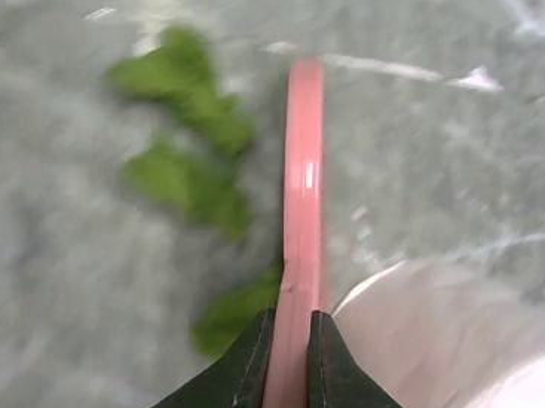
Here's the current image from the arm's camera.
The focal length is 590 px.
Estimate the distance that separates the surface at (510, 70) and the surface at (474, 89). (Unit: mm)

~23 millimeters

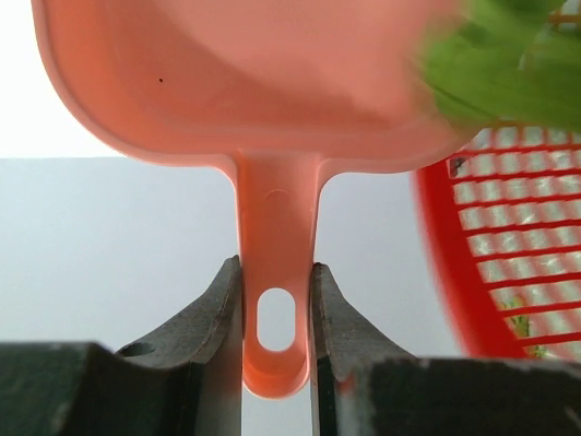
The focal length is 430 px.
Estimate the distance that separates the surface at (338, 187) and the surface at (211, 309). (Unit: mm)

~584 millimeters

